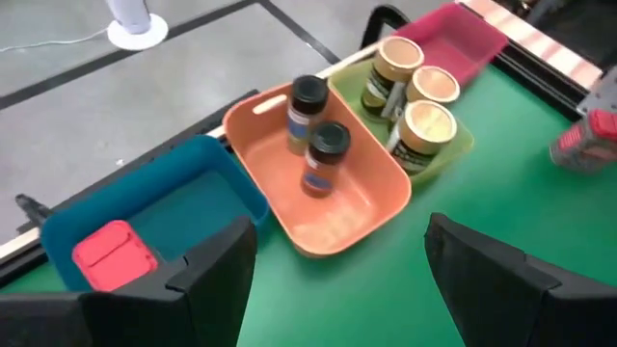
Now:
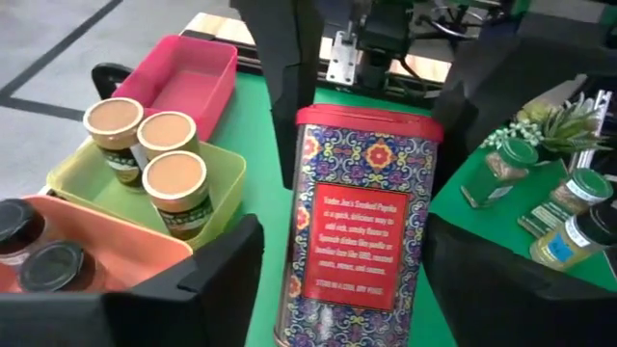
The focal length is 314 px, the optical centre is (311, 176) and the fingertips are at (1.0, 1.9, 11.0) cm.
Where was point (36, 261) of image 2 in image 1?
[324, 128]
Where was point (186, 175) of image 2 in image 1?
[439, 127]
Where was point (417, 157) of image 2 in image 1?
out of view
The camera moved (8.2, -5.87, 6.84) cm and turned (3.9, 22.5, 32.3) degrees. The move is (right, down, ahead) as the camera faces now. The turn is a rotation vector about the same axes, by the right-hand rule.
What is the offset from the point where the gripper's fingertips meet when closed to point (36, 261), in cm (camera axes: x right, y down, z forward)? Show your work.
Match in image 1: (324, 128)
Lens distortion: small
Without the rotation = (324, 128) rotated by (-3.9, -22.5, -32.3) degrees = (179, 182)
Parallax in x = 179 - 36 = 143 px
Pixels from centre = 179 - 311 = -132 px
Depth = (focal length * move right - pixels from centre * move ahead) / parallax = (314 * 8.2 - (-132) * 6.84) / 143 = (2574.8 - (-902.88)) / 143 = 3477.68 / 143 = 24.3 cm
Right of the camera ≈ -21.6 cm
Down from the camera ≈ 6.7 cm
From the fingertips = (right, down, depth) - fingertips = (-21.6, 6.7, 24.3) - (1.0, 1.9, 11.0) = (-22.6, 4.8, 13.3) cm
Would closing now pinch that exact spot? no
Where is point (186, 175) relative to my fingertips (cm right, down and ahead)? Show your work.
Match in image 1: (439, 127)
Lens distortion: small
Without the rotation = (439, 127) rotated by (-3.9, -22.5, -32.3) degrees = (278, 126)
Parallax in x = 278 - 186 = 92 px
Pixels from centre = 278 - 311 = -33 px
Depth = (focal length * move right - pixels from centre * move ahead) / parallax = (314 * 8.2 - (-33) * 6.84) / 92 = (2574.8 - (-225.72)) / 92 = 2800.52 / 92 = 30.4 cm
Right of the camera = (x - centre x) * depth / focal length = (186 - 311) * 30.4 / 314 = -12.1 cm
Down from the camera = (y - centre y) * depth / focal length = (175 - 176) * 30.4 / 314 = -0.1 cm
From the fingertips = (right, down, depth) - fingertips = (-12.1, -0.1, 30.4) - (1.0, 1.9, 11.0) = (-13.1, -2.0, 19.4) cm
Would closing now pinch that exact spot? no
